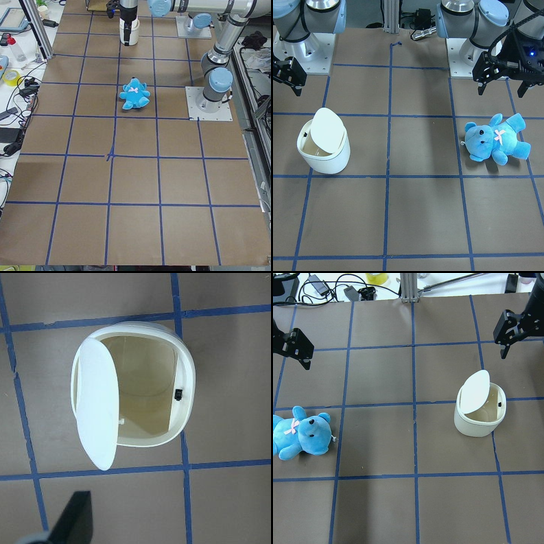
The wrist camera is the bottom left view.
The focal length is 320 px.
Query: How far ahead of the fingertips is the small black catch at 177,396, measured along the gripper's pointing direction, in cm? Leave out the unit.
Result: 17.8
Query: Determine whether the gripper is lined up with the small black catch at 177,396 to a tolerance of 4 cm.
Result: Yes.
